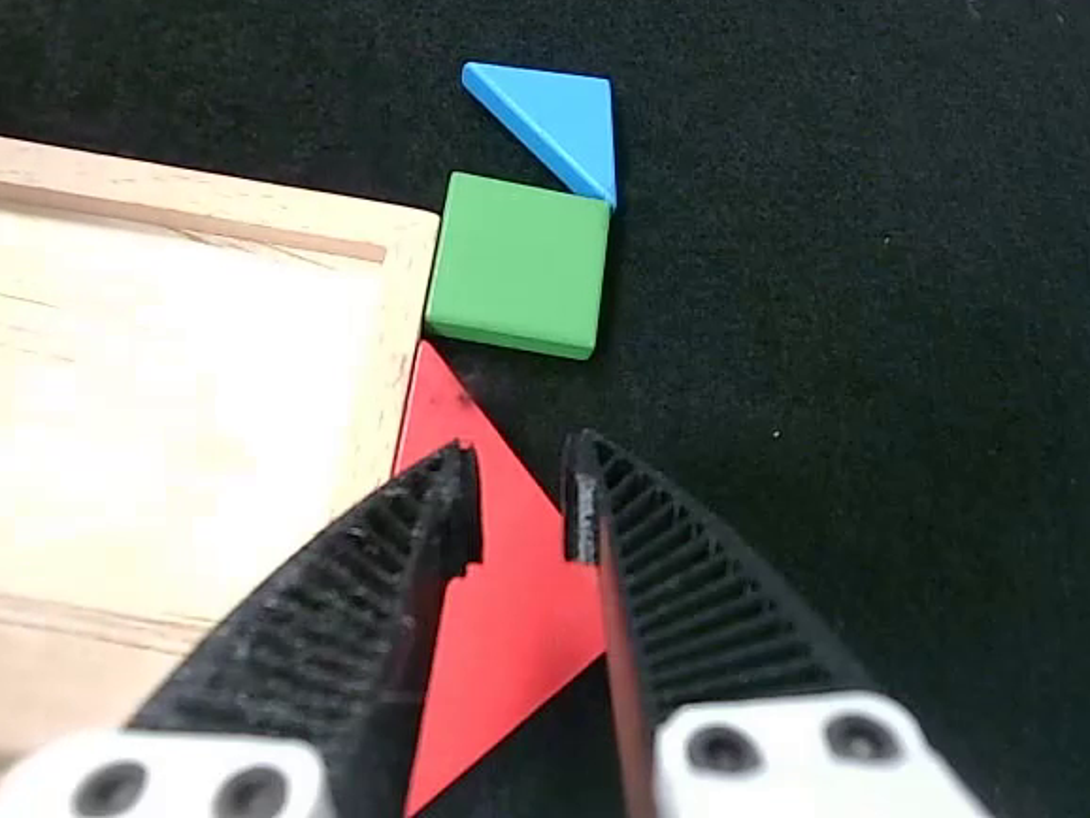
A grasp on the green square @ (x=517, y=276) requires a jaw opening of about 3.5 cm.
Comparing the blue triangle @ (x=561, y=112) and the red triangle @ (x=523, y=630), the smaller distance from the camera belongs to the red triangle.
